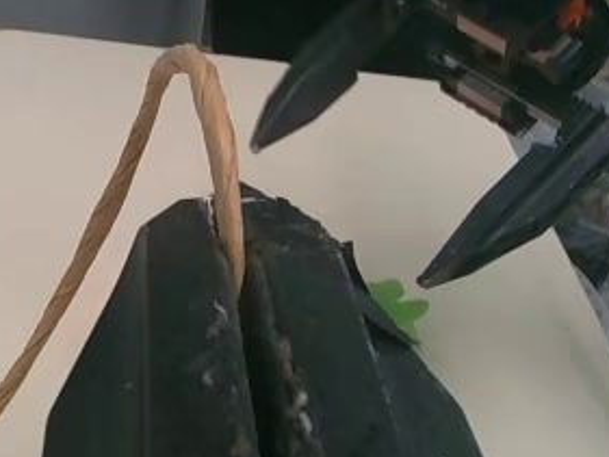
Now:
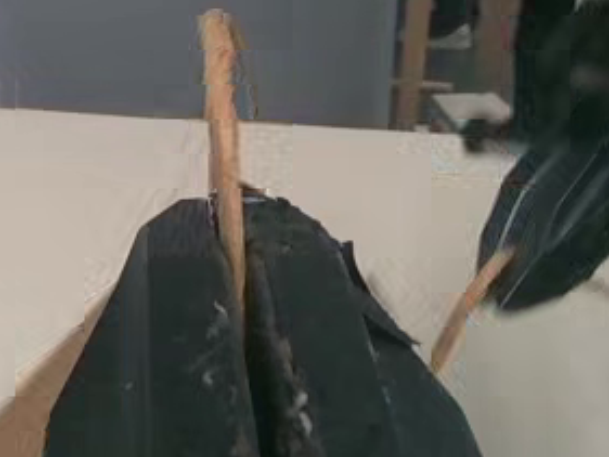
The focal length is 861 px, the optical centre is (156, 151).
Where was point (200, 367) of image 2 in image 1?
on the gripper
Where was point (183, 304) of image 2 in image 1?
on the gripper
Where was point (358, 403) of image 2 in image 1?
on the gripper
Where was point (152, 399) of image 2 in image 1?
on the gripper
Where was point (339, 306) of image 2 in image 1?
on the gripper
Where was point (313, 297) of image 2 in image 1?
on the gripper
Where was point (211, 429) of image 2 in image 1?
on the gripper
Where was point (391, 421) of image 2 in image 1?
on the gripper
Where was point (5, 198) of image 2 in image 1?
out of view
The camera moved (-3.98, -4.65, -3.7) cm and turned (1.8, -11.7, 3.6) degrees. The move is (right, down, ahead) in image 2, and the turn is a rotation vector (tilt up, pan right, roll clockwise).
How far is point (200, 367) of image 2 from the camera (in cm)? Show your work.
Same point in image 1: it moves with the camera, so can't triangulate
Estimated depth ≈ 6.3 cm
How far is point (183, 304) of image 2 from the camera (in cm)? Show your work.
Same point in image 1: it moves with the camera, so can't triangulate
Estimated depth ≈ 6.9 cm
